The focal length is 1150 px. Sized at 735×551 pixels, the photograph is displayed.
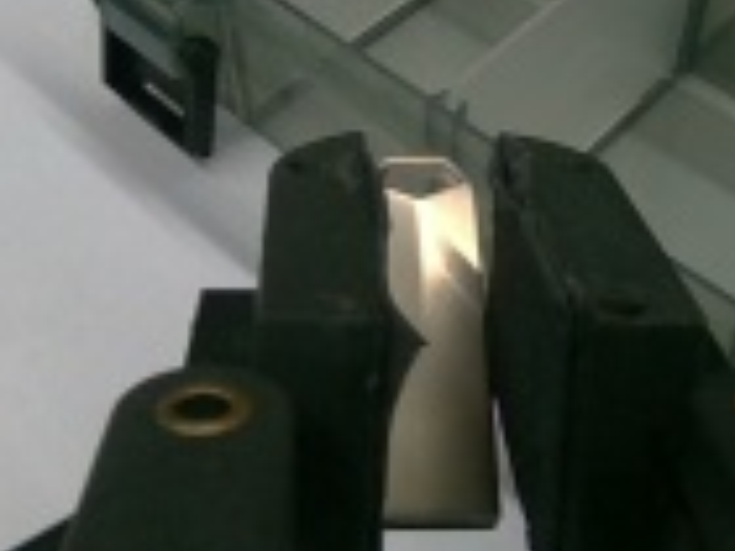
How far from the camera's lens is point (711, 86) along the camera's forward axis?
0.20m

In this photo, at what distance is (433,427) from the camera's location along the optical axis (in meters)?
0.09

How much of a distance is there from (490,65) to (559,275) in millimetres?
78

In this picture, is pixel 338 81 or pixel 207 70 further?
pixel 207 70

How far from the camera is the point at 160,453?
67 millimetres

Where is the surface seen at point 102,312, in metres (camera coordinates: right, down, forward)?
(-0.043, 0.006, 0.184)

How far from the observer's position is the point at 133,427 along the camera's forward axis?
69 millimetres

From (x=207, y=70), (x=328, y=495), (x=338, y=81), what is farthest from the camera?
(x=207, y=70)

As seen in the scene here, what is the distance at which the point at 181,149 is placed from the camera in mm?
203

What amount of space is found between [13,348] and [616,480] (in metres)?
0.12

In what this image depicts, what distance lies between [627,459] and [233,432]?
0.03 m

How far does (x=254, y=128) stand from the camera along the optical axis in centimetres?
20.1

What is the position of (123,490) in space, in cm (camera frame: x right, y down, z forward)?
(-1.3, 1.2, 6.4)

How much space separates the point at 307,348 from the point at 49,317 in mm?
118

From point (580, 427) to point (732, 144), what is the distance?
0.13 metres

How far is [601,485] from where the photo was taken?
78 mm

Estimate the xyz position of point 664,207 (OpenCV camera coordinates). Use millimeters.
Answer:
(49, -12, 190)

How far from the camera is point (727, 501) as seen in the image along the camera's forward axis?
6.7 centimetres

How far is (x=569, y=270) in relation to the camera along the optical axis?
0.08m

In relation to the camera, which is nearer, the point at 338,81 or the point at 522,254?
the point at 522,254

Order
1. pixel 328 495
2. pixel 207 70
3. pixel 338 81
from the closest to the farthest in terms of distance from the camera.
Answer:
pixel 328 495, pixel 338 81, pixel 207 70
